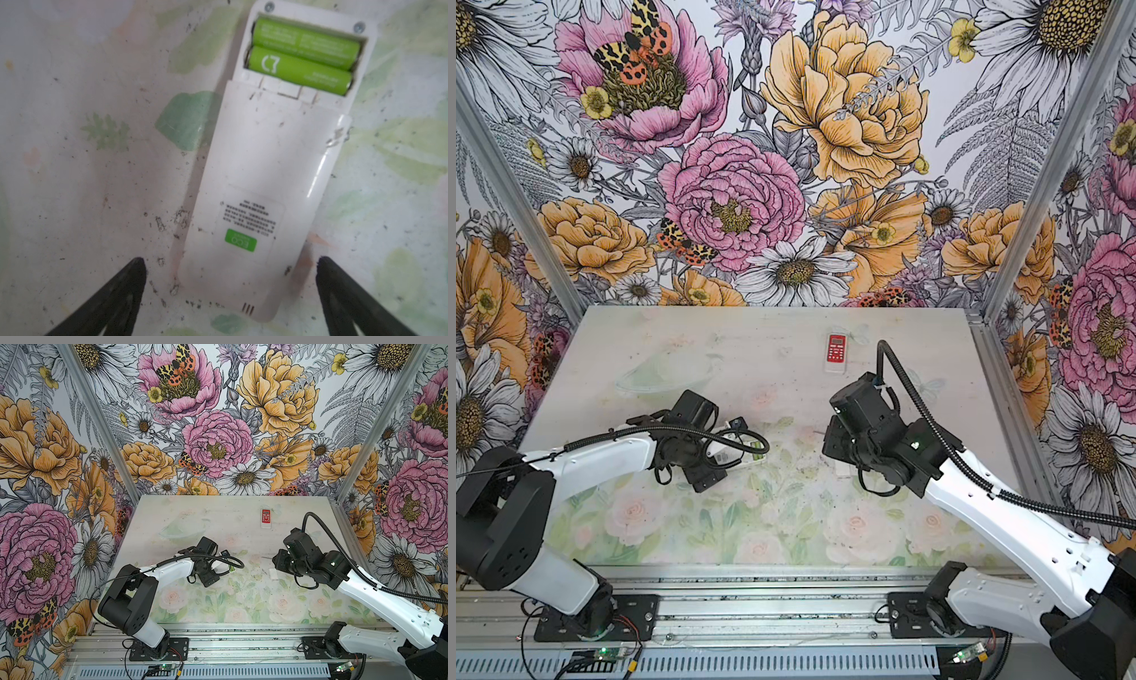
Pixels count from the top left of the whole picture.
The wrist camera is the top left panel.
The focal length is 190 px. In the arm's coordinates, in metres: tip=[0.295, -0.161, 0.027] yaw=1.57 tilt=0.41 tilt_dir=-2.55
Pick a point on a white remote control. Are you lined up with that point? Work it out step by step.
White remote control: at (261, 180)
Going straight down, the gripper lands at: (231, 270)
Gap right in the picture ≈ 0.014 m
Gap up in the picture ≈ 0.043 m
Picture right, in the arm's axes = (cos(yaw), sin(yaw)) = (cos(1.57), sin(1.57)) = (0.001, 1.000)
Picture up, in the arm's axes = (-sin(yaw), cos(yaw)) = (-1.000, 0.001)
Move = gap right × picture right + gap up × picture up = 0.014 × (0.001, 1.000) + 0.043 × (-1.000, 0.001) = (-0.043, 0.014) m
Target = tip + move = (0.295, -0.161) + (-0.043, 0.014) = (0.252, -0.147) m
Length of the move = √((-0.043)² + 0.014²) = 0.045 m
Lined up (within 0.02 m)? 0.045 ≥ 0.02, so no
